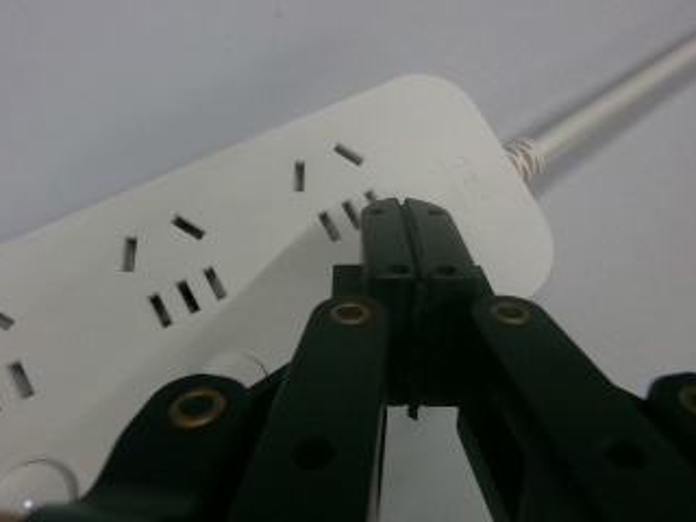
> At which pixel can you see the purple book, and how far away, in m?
Not in frame
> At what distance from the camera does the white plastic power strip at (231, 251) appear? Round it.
0.11 metres
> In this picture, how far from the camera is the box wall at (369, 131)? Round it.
Not in the image
